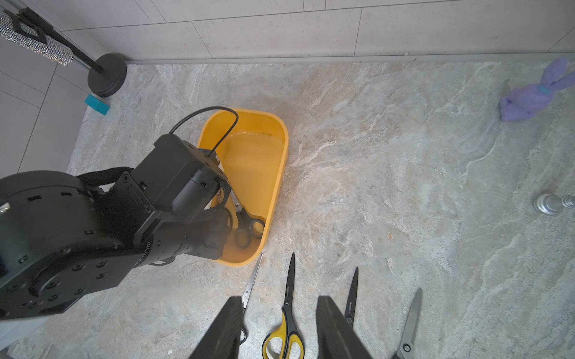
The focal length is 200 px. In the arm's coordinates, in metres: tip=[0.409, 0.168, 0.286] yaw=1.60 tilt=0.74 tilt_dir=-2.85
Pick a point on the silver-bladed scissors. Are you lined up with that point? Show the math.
Silver-bladed scissors: pixel (254, 273)
Spot straight below the gripper: (315, 260)
Gap right in the picture: about -0.113 m
Gap up in the picture: about -0.024 m
Picture right, in the arm's axes = (cos(yaw), sin(yaw)) = (cos(1.60), sin(1.60)) = (-0.029, 1.000)
Picture up, in the arm's axes = (-sin(yaw), cos(yaw)) = (-1.000, -0.029)
Move = gap right * picture right + gap up * picture up = -0.113 * (-0.029, 1.000) + (-0.024) * (-1.000, -0.029) = (0.027, -0.112) m
New position = tip + move = (0.409, 0.168) + (0.027, -0.112) = (0.436, 0.056) m
Length of the move = sqrt(0.027^2 + (-0.112)^2) = 0.115 m
Lined up (within 0.02 m)? 0.115 >= 0.02, so no
